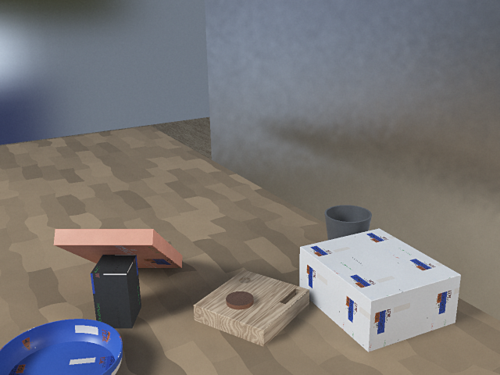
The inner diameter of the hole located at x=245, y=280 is 1.8 cm.
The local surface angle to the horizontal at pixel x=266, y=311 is 0 deg.
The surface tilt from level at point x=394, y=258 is 0 deg.
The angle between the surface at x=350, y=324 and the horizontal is 90 deg.
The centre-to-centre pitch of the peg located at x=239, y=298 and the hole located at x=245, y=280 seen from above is 6.2 cm.
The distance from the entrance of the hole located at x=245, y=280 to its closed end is 0.4 cm.
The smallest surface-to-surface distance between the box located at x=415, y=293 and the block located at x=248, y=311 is 0.6 cm.
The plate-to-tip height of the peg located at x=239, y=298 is 0.6 cm.
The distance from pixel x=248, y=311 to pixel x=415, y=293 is 22.0 cm.
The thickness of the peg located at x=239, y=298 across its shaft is 3.9 cm.
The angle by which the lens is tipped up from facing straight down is 71 deg.
